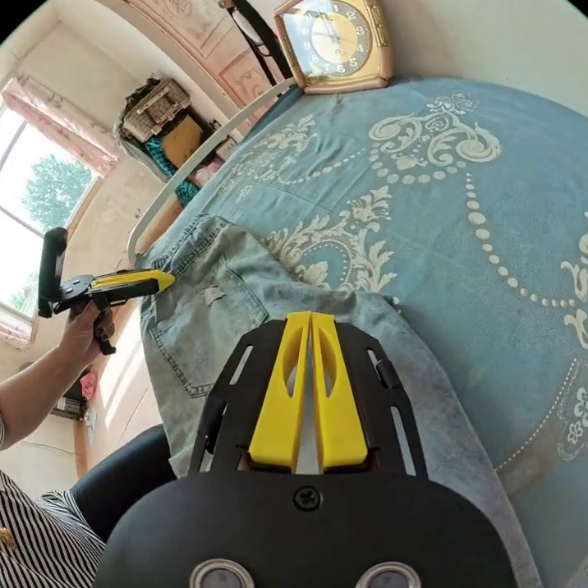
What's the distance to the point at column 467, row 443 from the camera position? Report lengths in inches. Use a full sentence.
From the lens, the point at column 467, row 443 is about 4.1 in away.

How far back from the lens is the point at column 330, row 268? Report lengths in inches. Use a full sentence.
The estimated depth of the point at column 330, row 268 from the camera is 10.5 in.

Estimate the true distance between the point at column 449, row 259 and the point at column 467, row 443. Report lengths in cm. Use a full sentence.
The straight-line distance between the point at column 449, row 259 and the point at column 467, row 443 is 16.6 cm.

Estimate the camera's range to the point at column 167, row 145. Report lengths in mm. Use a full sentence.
The camera sees the point at column 167, row 145 at a depth of 1541 mm.

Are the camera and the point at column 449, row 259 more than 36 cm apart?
no

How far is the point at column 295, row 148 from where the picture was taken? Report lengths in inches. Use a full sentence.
From the viewpoint of this photo, the point at column 295, row 148 is 18.4 in away.

